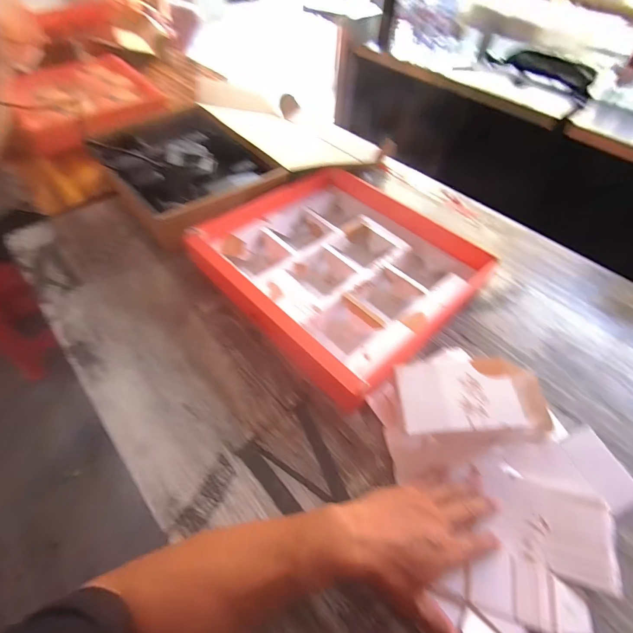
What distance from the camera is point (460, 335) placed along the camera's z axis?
0.53 m

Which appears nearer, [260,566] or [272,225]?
[260,566]

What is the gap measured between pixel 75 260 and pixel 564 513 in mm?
790

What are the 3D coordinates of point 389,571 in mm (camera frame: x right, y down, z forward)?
(61, 216, 291)

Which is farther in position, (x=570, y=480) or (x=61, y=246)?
(x=61, y=246)

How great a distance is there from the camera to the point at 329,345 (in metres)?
0.50

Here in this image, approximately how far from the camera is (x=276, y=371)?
48.1 centimetres

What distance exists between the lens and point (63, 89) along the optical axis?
92.2 centimetres

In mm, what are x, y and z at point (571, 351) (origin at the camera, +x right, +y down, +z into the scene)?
(388, 53, 523)

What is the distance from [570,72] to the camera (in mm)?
940

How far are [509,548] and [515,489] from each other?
6.0cm

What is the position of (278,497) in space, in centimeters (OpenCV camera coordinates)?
(-4.3, 20.4, 38.8)

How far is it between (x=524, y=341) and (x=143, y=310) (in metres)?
0.59

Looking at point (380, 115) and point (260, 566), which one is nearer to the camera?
point (260, 566)

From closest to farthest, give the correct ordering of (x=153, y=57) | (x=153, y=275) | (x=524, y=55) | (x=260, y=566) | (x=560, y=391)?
(x=260, y=566) < (x=560, y=391) < (x=153, y=275) < (x=524, y=55) < (x=153, y=57)

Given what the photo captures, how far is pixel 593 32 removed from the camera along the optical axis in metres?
1.35

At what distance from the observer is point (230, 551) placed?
294mm

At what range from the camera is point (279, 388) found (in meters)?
0.47

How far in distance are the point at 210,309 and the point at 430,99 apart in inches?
44.72

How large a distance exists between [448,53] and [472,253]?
2.967ft

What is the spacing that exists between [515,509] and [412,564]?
15.7cm

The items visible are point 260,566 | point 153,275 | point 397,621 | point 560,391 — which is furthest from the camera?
point 153,275

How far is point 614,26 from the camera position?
132.5 cm
